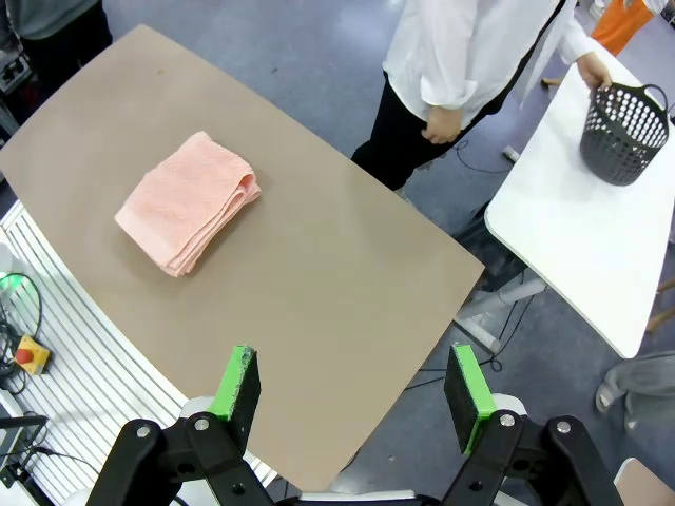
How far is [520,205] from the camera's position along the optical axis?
86.0 cm

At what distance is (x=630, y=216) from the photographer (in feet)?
3.005

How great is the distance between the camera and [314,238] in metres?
0.768

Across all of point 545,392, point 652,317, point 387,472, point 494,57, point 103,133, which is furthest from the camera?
point 652,317

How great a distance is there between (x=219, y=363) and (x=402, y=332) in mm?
358

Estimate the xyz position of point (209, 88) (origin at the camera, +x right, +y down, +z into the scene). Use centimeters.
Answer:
(-32.2, -42.9, 84.8)

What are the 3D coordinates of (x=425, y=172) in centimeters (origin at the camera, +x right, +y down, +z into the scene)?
(44.5, -44.7, 188.1)

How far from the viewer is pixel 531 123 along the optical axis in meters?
2.094

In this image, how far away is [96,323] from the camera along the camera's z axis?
79.3 cm

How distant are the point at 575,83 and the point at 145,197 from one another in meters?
1.353

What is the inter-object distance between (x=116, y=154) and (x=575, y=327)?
83.04 inches

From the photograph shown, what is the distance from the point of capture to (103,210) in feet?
2.404

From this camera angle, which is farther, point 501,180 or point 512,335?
point 501,180

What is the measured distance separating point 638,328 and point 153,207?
48.61 inches

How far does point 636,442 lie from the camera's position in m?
1.587

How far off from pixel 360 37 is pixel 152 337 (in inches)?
84.80

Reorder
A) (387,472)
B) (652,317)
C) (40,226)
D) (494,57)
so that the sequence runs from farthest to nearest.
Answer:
(652,317) > (387,472) > (40,226) > (494,57)

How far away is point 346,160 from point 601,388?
6.068 feet

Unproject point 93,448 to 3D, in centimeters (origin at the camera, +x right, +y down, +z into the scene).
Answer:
(-59.3, 45.7, 70.5)

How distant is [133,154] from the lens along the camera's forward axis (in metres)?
0.777

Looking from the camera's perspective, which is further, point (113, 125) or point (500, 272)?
point (500, 272)

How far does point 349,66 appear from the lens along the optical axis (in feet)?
6.590
